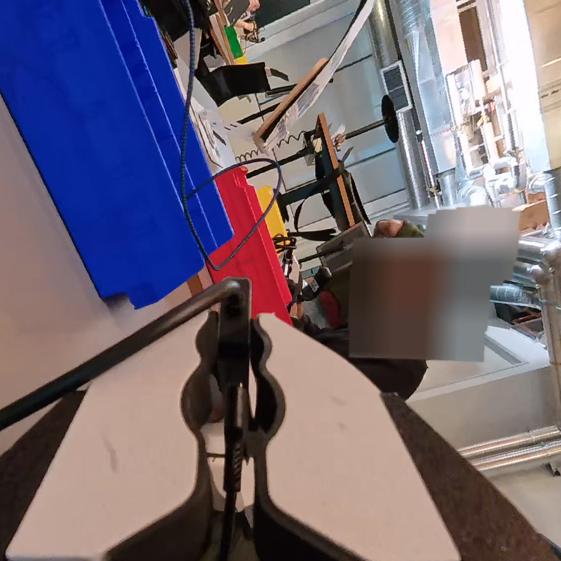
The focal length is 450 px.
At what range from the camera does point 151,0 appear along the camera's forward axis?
0.702m

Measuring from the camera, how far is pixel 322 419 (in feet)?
0.277

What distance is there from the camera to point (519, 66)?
362.0 cm

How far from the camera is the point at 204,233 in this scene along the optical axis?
1.845 ft

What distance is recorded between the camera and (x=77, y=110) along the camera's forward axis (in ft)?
1.138

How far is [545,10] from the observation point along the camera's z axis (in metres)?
3.411

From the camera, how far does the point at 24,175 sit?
0.341 m
